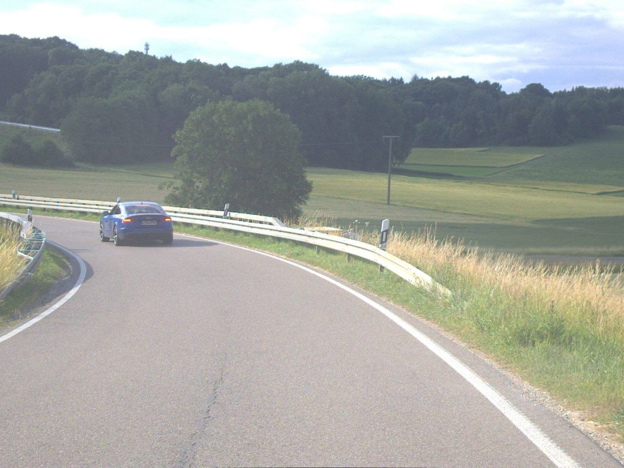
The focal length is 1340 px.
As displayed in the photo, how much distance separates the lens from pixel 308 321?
17.5 metres

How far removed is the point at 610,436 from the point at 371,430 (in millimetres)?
1589

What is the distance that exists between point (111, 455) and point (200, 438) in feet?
2.68

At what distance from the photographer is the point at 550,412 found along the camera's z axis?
982 cm

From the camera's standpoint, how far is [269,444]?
28.1 ft

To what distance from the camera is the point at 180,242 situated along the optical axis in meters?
42.0

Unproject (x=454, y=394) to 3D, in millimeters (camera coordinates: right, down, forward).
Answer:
(1143, 1276, 10736)

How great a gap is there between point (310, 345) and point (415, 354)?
1.52 meters

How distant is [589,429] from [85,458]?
345 centimetres

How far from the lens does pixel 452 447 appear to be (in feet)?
27.9

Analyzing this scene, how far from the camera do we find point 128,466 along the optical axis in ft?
26.1

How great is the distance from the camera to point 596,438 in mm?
8791

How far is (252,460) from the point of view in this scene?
8048 mm

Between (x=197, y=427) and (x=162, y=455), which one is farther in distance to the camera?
(x=197, y=427)

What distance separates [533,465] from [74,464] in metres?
2.72

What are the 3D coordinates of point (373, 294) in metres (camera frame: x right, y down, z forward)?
(1.03, 1.00, 22.24)

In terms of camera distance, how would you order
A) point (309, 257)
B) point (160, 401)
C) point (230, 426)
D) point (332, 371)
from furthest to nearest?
point (309, 257)
point (332, 371)
point (160, 401)
point (230, 426)

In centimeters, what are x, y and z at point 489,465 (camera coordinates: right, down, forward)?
(104, 135, 784)

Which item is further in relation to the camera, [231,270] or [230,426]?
[231,270]

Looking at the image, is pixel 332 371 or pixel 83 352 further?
pixel 83 352

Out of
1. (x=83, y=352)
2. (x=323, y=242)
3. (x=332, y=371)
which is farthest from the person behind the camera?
(x=323, y=242)

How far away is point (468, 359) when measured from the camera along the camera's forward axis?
43.3ft

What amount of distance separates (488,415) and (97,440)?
2.86 metres
